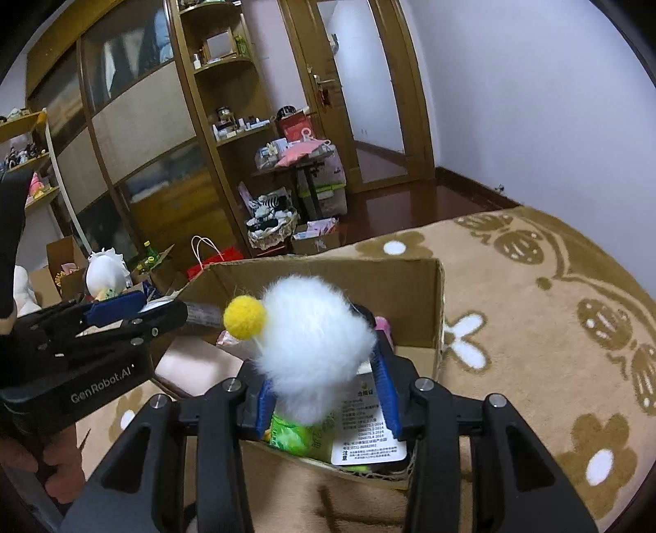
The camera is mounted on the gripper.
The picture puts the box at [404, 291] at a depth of nineteen centimetres.
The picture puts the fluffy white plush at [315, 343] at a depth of nine centimetres.
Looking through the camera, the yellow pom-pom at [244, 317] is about nine centimetres away.
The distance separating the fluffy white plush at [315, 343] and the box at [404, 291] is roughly twelve centimetres.
